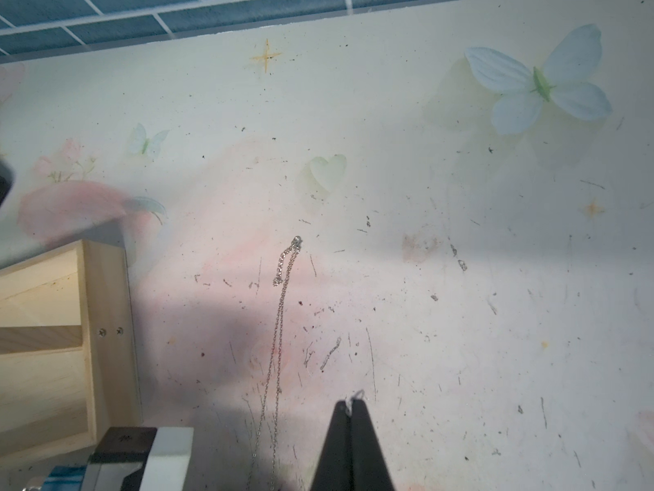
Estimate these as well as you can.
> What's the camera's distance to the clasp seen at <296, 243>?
9.7 inches.
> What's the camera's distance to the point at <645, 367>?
6.9 inches.
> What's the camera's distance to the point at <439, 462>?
7.5 inches.
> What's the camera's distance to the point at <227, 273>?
10.0 inches.
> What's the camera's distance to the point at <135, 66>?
12.9 inches.
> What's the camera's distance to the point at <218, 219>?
10.5 inches.
